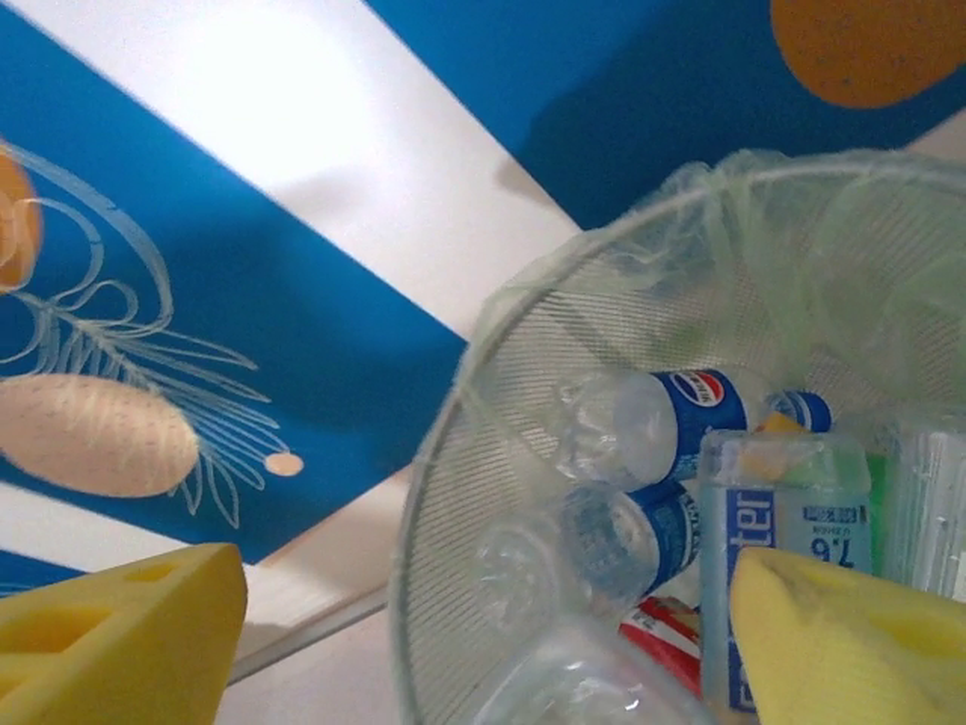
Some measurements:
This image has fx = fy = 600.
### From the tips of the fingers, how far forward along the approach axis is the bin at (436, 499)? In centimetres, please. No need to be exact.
15 centimetres.

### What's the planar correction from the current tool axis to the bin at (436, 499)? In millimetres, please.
23 millimetres to the left, then 113 millimetres down.

